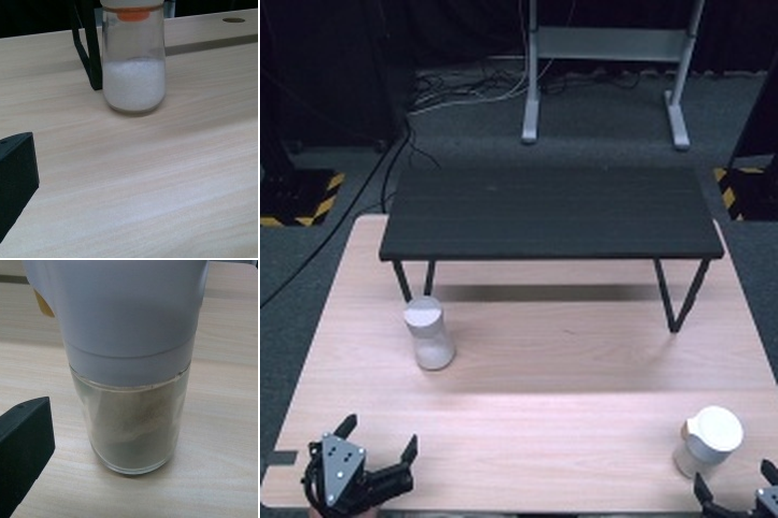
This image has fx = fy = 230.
farther object (the spot at (243, 393) | the wide white lid at (131, 368)): spot at (243, 393)
distance between the spot at (21, 502) and the wide white lid at (131, 368) (centimetres): 11.4
the spot at (174, 493) depth from viewpoint (centimetres): 14.2
the spot at (44, 489) observed depth (centimetres): 14.9
